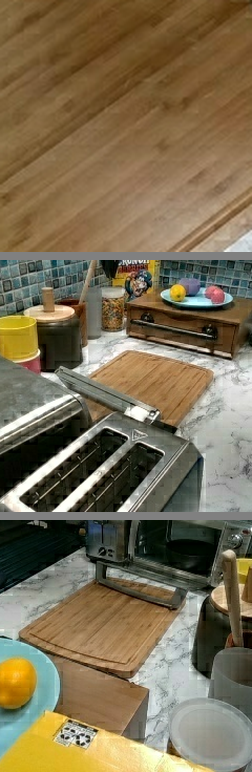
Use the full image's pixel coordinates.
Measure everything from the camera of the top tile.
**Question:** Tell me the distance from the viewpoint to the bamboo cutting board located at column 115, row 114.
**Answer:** Somewhere near 46.0 cm.

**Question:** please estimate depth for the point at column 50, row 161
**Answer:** Roughly 46.1 cm.

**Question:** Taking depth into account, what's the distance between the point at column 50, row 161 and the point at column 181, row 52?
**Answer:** It comes to 12.8 cm.

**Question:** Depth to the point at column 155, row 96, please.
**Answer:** 45.9 cm from the camera.

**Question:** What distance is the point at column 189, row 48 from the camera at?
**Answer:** It's roughly 46.1 cm from the lens.

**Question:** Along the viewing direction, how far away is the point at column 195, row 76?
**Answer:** 45.8 cm, roughly.

